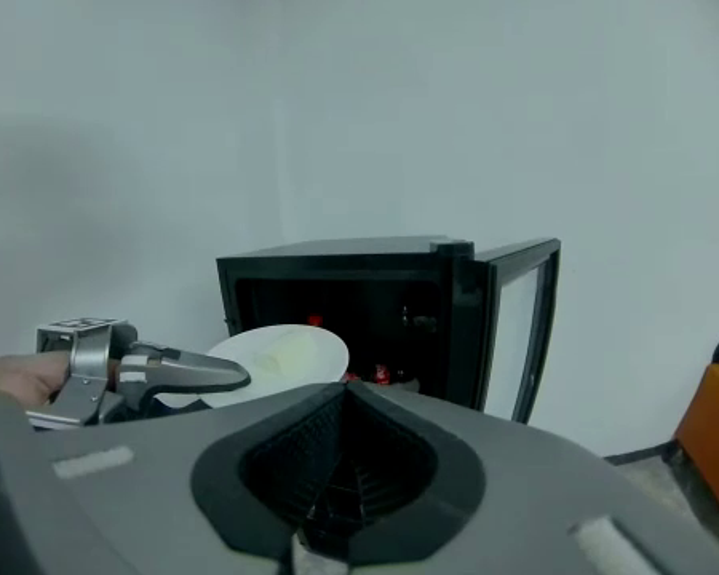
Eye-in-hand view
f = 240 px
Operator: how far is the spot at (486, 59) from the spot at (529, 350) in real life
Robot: 81.1 centimetres
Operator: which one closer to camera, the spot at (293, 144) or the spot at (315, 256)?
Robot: The spot at (315, 256)
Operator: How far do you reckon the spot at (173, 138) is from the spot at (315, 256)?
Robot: 62.0 centimetres
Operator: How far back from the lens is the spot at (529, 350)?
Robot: 48.2 centimetres
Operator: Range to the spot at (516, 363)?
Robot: 47.9 centimetres
